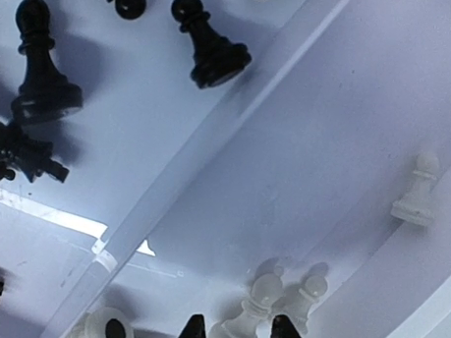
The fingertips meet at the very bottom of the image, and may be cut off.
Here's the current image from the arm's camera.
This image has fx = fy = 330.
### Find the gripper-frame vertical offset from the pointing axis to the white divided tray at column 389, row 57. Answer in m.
Up: 0.077 m

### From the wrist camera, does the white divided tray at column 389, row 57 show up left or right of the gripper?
Right

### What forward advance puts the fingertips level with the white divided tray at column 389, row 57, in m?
0.034 m

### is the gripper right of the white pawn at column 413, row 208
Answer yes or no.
No

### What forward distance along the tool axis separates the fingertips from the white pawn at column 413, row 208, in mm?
20 mm

